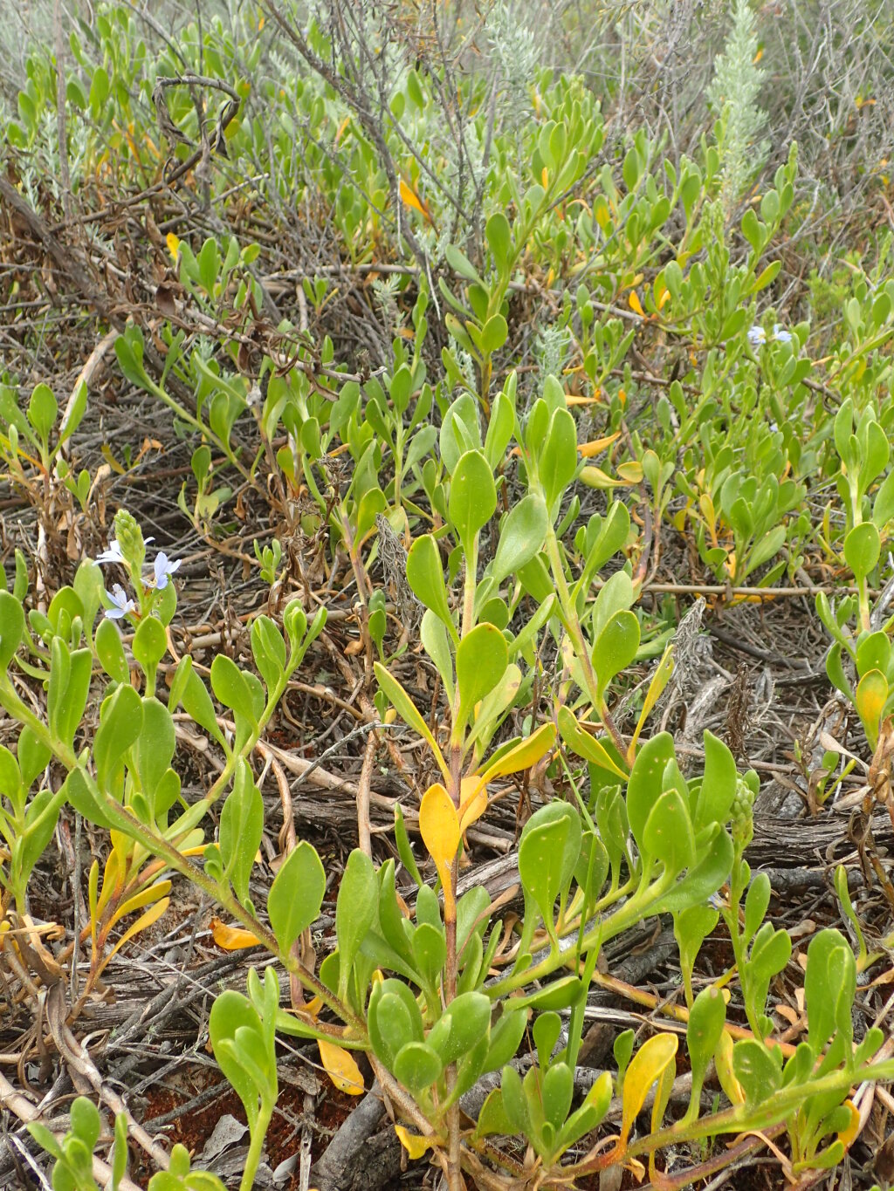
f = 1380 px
- What's the grasp width for the green flower bud cluster seen at (744, 810)?
- 0.7 cm
- The green flower bud cluster seen at (744, 810): how long?
- 2.5 cm
- Grasp planning: width of the yellow leaf seen at (441, 838)?
- 1.1 cm
